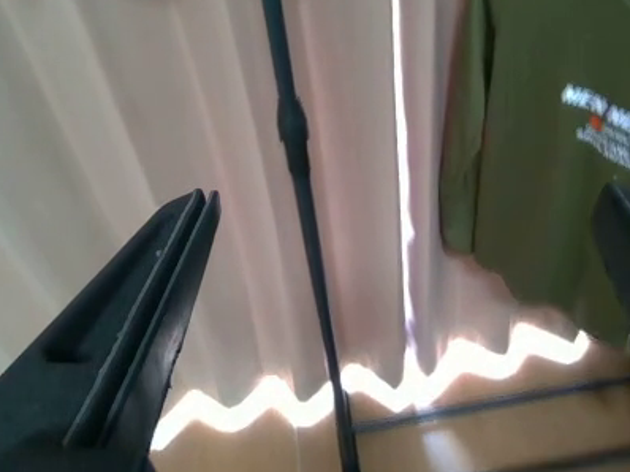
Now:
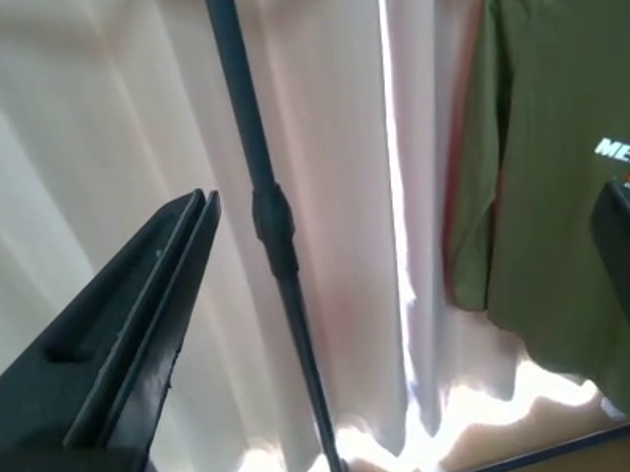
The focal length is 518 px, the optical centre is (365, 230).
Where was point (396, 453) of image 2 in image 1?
[394, 386]
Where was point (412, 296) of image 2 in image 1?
[412, 234]
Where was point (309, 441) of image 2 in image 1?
[318, 368]
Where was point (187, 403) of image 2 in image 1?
[212, 323]
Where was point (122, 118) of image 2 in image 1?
[178, 51]
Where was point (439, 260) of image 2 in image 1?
[437, 201]
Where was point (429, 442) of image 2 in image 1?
[424, 380]
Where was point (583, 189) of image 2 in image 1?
[553, 134]
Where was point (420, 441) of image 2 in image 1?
[415, 376]
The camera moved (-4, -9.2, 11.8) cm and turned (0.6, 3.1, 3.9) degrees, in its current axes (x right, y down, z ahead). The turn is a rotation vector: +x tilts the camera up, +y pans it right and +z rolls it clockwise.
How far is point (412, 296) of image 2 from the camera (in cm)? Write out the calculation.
In image 1: (412, 234)
Lens distortion: small
Without the rotation = (412, 234) rotated by (-0.6, -3.1, -3.9) degrees = (384, 237)
Parallax in y = 237 - 296 = -59 px
Pixels from centre = 237 - 230 = 7 px
Depth = (focal length × move down - pixels from centre × move ahead) / parallax = (518 × (-9.2) - 7 × 11.8) / (-59) = (-4765.6 - 82.6) / (-59) = -4848.2 / (-59) = 82.2 cm
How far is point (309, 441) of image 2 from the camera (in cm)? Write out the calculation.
In image 1: (318, 368)
Lens distortion: small
Without the rotation = (318, 368) rotated by (-0.6, -3.1, -3.9) degrees = (299, 379)
Parallax in y = 379 - 441 = -62 px
Pixels from centre = 379 - 230 = 149 px
Depth = (focal length × move down - pixels from centre × move ahead) / parallax = (518 × (-9.2) - 149 × 11.8) / (-62) = (-4765.6 - 1758.2) / (-62) = -6523.8 / (-62) = 105.2 cm
